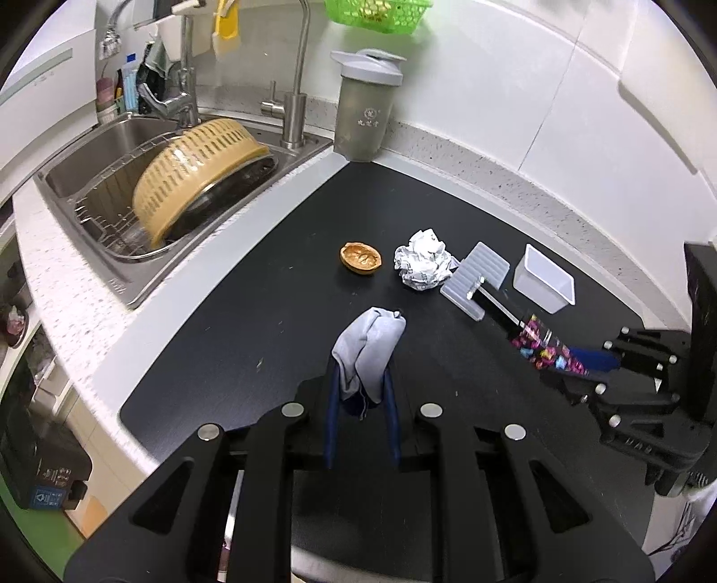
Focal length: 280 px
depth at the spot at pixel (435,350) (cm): 22.1
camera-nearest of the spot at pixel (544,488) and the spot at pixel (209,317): spot at pixel (544,488)
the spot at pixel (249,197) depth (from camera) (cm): 29.3
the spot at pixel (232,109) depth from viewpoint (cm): 48.8
